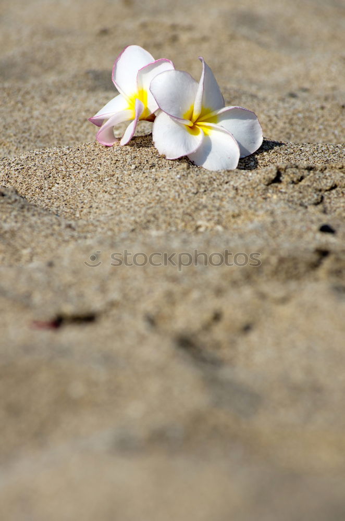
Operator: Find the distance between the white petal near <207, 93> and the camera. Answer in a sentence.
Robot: The range from the camera to the white petal near <207, 93> is 48 centimetres.
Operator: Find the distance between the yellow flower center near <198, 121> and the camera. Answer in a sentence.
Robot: The range from the camera to the yellow flower center near <198, 121> is 49 centimetres.
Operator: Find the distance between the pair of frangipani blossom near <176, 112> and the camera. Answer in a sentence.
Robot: The range from the camera to the pair of frangipani blossom near <176, 112> is 48 centimetres.
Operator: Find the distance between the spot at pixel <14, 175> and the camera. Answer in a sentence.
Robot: The range from the camera to the spot at pixel <14, 175> is 50 centimetres.
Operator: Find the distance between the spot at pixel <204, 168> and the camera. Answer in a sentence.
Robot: The range from the camera to the spot at pixel <204, 168> is 48 centimetres.
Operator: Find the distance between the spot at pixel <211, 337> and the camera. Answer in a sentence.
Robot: The range from the camera to the spot at pixel <211, 337> is 37 centimetres.
